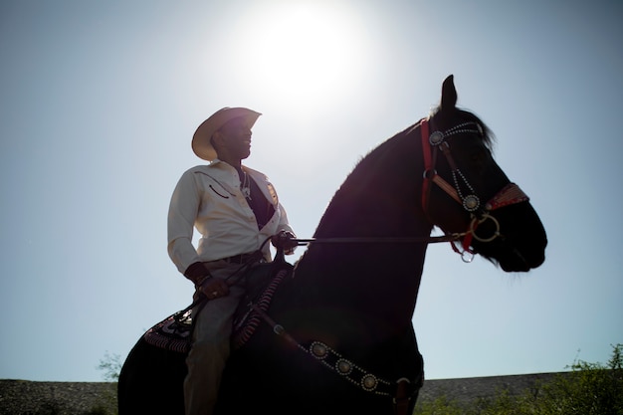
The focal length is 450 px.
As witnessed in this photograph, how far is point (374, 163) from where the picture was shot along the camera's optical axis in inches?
139

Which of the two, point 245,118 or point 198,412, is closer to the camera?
point 198,412

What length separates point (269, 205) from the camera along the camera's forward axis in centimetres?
473

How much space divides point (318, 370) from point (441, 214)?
138cm

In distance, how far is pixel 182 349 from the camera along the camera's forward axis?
3.66 meters

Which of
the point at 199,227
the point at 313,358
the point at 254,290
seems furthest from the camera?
the point at 199,227

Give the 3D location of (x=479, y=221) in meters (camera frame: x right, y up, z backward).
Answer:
(1.15, -0.10, -3.09)

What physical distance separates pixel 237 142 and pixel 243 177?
1.27 ft

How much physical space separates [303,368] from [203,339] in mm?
774

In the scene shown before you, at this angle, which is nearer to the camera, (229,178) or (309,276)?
(309,276)

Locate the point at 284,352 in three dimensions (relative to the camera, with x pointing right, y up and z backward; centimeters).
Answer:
(-19, -102, -316)

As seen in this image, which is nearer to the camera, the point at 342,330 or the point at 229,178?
the point at 342,330

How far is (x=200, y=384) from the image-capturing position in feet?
10.5

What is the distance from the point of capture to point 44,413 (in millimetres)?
18641

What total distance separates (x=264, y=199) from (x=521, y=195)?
255 cm

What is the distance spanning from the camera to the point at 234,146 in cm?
475

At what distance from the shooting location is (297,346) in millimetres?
3123

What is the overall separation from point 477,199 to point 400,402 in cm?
146

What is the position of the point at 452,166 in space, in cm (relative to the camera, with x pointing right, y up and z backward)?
(101, 29, -323)

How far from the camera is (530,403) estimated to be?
41.5 ft

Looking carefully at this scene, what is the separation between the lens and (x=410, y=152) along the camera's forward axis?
3436mm

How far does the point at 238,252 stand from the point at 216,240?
0.77ft

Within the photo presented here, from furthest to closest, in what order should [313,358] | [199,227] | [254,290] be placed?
[199,227] → [254,290] → [313,358]
